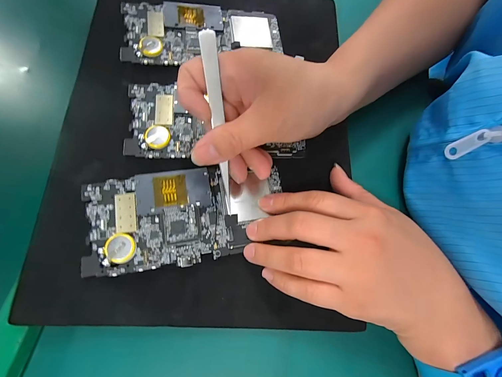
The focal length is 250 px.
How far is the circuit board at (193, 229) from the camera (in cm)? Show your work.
Opposite edges: (85, 215), (281, 190)
Real span parallel to the image plane ≈ 15.5 cm
Apparent span = √((281 - 85)² + (215 - 190)²) = 198 px
Depth = focal length × real span / apparent span = 250 × 15.5 / 198 = 19.6 cm
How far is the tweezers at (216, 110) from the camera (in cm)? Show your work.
Opposite edges: (204, 30), (230, 211)
Real span parallel to the image plane ≈ 12.6 cm
Apparent span = √((230 - 204)² + (211 - 30)²) = 183 px
Depth = focal length × real span / apparent span = 250 × 12.6 / 183 = 17.2 cm
